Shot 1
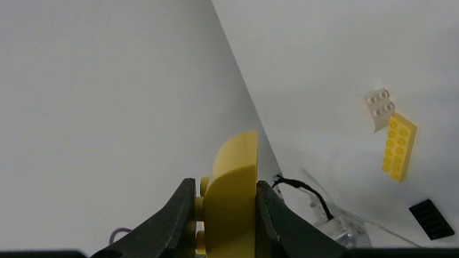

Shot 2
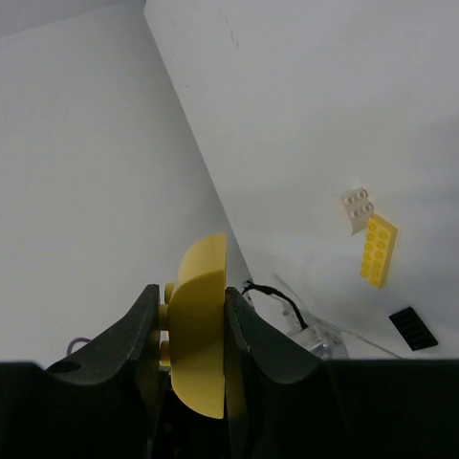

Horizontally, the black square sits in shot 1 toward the right.
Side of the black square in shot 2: right.
